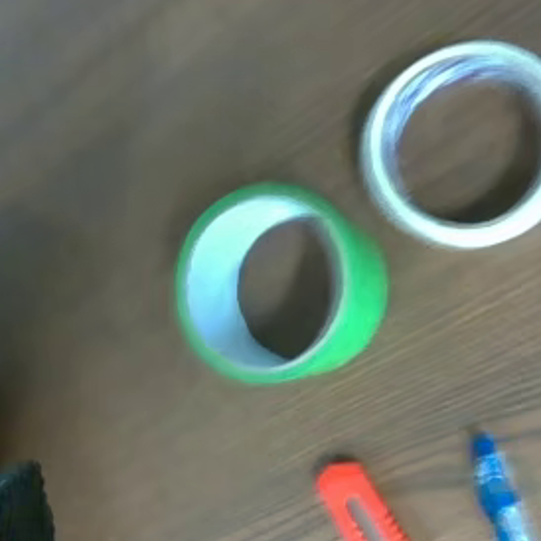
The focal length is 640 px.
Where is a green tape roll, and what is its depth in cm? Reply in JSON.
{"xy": [267, 204], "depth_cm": 30.0}
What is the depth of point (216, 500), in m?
0.337
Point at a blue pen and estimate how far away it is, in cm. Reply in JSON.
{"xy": [496, 494], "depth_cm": 28.5}
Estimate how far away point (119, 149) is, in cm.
38.4
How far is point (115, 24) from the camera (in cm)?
39.5
